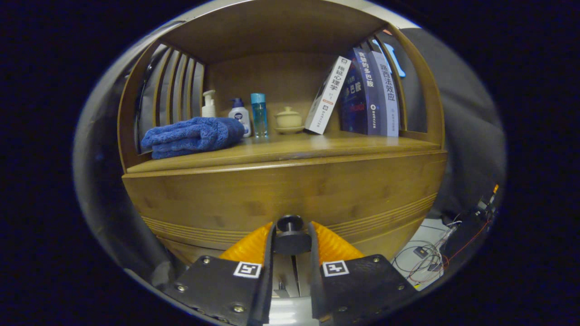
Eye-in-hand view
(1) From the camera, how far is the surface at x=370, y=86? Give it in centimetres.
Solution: Roughly 24.6cm.
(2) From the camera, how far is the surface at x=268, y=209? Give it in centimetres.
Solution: Roughly 14.2cm.
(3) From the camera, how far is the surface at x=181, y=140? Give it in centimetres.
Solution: Roughly 17.5cm.
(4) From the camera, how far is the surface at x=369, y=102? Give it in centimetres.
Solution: Roughly 26.0cm.
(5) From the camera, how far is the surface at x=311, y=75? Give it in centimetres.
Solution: Roughly 41.4cm.
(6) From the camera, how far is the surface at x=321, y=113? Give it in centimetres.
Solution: Roughly 30.1cm.
